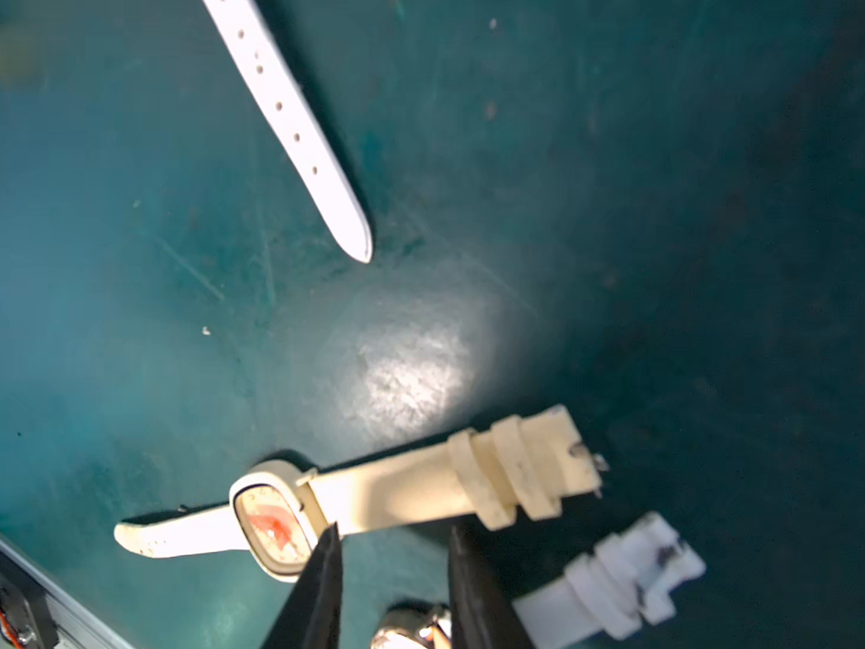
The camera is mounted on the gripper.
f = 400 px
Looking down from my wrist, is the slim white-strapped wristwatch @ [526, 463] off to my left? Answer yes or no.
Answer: no
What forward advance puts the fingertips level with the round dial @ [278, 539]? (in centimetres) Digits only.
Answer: 1.8
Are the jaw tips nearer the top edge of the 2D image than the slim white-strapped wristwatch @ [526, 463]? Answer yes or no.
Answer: no
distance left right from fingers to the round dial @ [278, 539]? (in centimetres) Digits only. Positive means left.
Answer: 3.4
